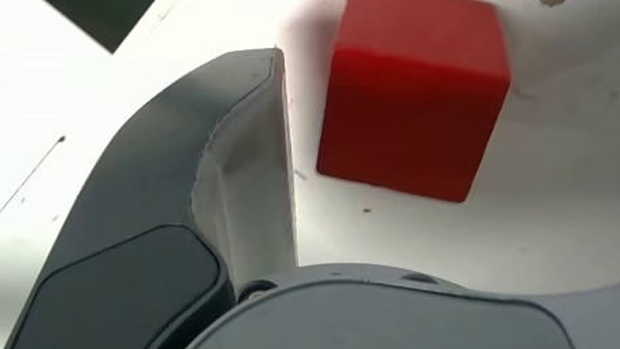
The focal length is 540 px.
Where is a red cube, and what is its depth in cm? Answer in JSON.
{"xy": [414, 88], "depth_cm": 11.5}
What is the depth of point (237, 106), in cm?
9.7
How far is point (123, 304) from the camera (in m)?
0.065
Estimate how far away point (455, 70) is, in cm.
11.3
